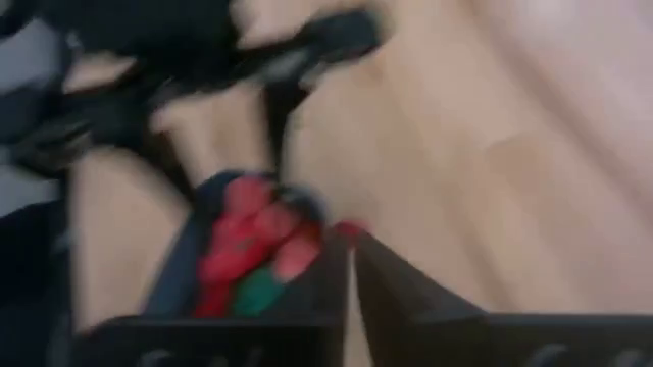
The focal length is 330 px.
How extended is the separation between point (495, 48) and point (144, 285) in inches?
16.01

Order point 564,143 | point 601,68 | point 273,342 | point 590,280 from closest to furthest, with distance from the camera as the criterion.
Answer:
1. point 273,342
2. point 590,280
3. point 564,143
4. point 601,68

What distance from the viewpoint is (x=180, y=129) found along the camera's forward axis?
34.3cm

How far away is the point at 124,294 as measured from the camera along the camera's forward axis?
288mm

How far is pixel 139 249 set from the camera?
0.988 ft

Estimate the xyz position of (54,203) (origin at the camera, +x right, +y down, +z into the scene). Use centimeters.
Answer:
(-27.0, 1.9, 32.8)

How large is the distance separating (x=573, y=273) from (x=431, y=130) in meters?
0.161

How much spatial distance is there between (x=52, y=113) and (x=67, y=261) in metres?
0.227

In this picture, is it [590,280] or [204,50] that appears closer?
[204,50]

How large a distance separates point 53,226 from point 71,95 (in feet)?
0.782

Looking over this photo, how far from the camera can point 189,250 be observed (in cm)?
18.3

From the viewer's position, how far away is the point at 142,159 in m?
0.159

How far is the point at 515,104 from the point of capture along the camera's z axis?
31.1 centimetres

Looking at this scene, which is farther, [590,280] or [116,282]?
[116,282]

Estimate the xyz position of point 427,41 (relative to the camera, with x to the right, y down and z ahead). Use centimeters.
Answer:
(10.9, -15.2, 34.9)

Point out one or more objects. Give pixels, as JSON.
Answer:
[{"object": "produce", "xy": [245, 250]}]

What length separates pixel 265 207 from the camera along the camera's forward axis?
183 millimetres

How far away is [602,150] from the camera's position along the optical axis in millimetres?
285
